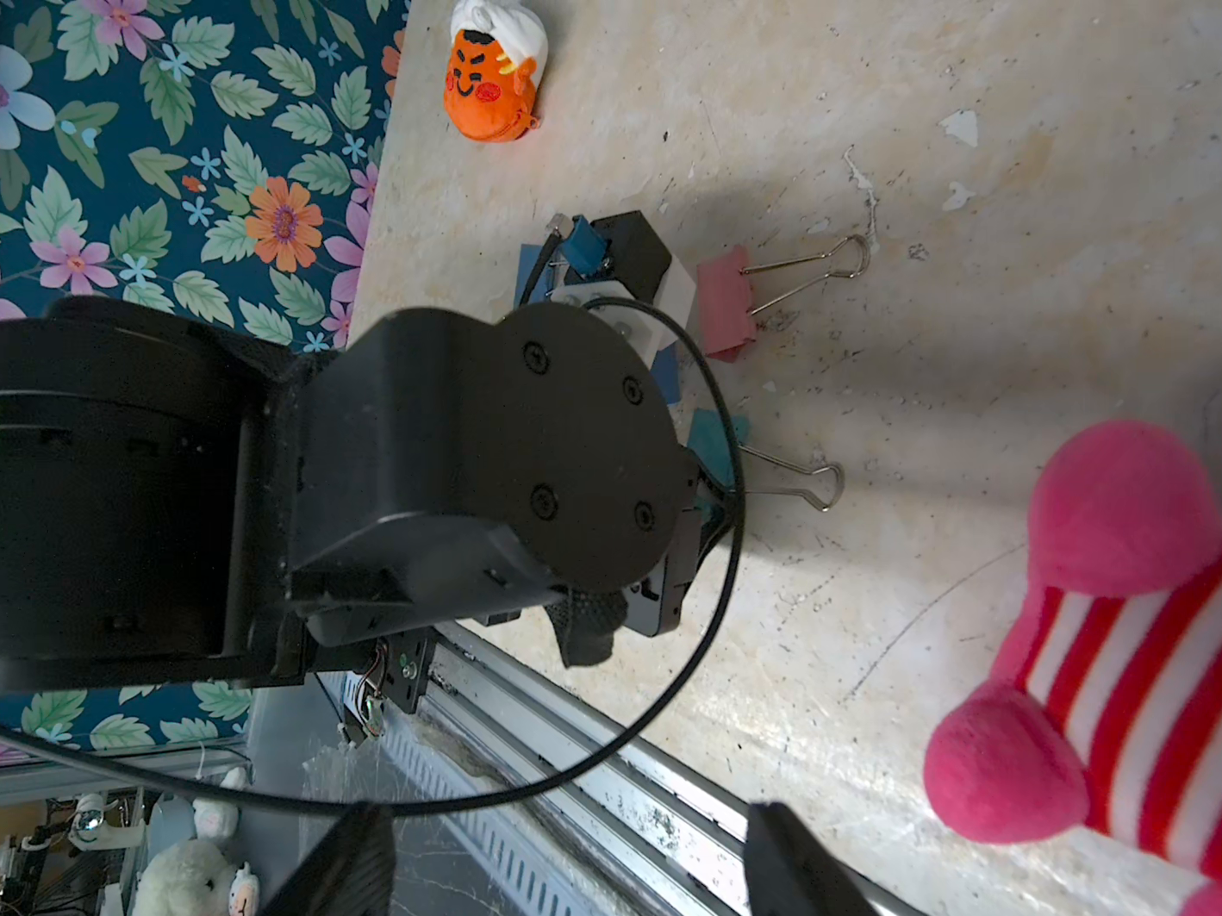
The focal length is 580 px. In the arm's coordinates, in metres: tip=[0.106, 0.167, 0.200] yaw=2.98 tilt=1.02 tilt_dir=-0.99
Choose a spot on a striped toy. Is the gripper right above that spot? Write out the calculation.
Striped toy: at (1174, 663)
Going straight down, the gripper lands at: (931, 727)
Gap right in the image ~ 0.071 m
Gap up in the image ~ 0.025 m
Image right, in the arm's axes = (cos(yaw), sin(yaw)) = (cos(2.98), sin(2.98)) = (-0.987, 0.161)
Image up, in the arm's axes = (-sin(yaw), cos(yaw)) = (-0.161, -0.987)
Move = gap right * image right + gap up * image up = 0.071 * (-0.987, 0.161) + 0.025 * (-0.161, -0.987) = (-0.074, -0.013) m
Target = tip + move = (0.106, 0.167) + (-0.074, -0.013) = (0.032, 0.154) m
Length of the move = sqrt((-0.074)**2 + (-0.013)**2) = 0.075 m
Lined up (within 0.02 m)? 0.075 >= 0.02, so no
